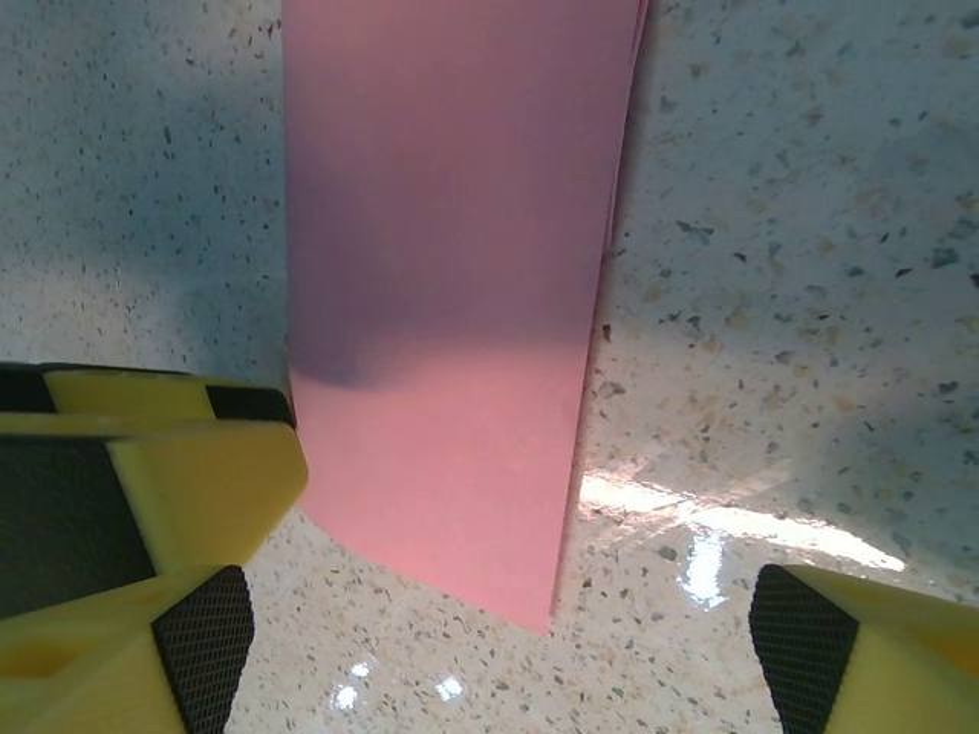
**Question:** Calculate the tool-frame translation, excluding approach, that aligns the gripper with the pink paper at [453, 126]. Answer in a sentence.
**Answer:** Go 0.010 meters to the left and 0.063 meters up.

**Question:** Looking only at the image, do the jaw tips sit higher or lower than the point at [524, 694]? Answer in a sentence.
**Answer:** The jaw tips are higher in the image.

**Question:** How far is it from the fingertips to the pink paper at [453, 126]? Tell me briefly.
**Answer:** roughly 0.097 meters

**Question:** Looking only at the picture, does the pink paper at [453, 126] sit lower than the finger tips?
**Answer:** No.

